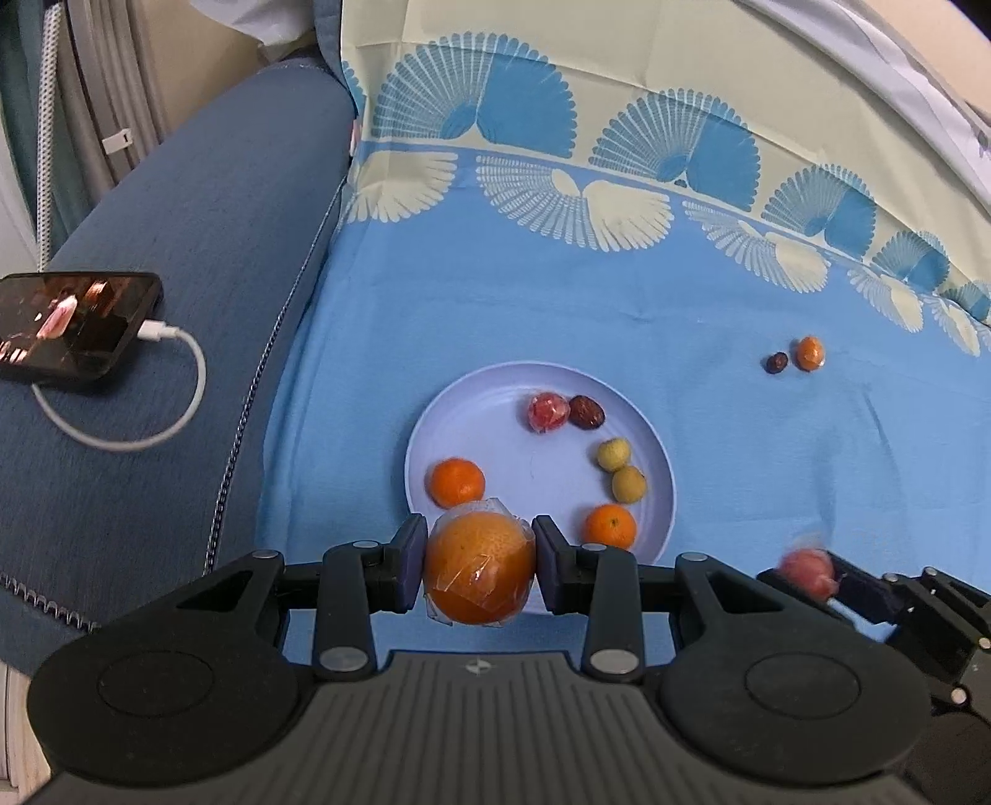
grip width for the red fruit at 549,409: 0.033 metres
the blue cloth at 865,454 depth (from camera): 0.385 metres
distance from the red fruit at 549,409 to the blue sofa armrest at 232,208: 0.291 metres
